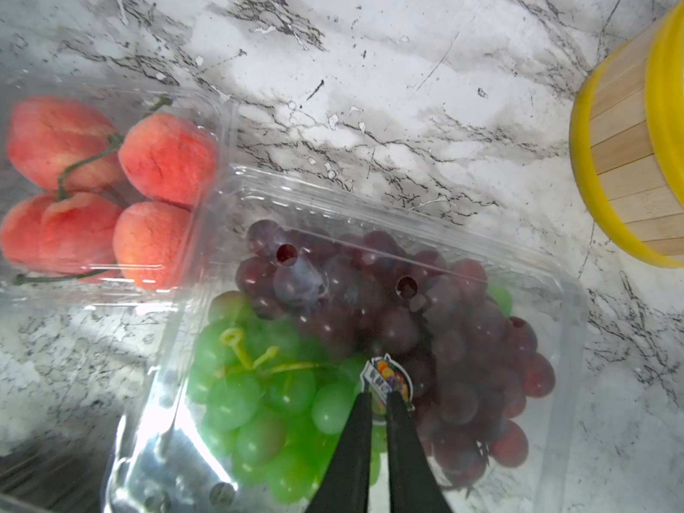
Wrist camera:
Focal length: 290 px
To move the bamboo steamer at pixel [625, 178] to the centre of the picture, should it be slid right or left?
left
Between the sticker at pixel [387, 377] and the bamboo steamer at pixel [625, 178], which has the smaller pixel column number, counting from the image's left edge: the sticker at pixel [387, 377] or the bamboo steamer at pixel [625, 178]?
the sticker
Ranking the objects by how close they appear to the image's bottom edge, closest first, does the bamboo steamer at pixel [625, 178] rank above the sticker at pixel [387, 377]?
no
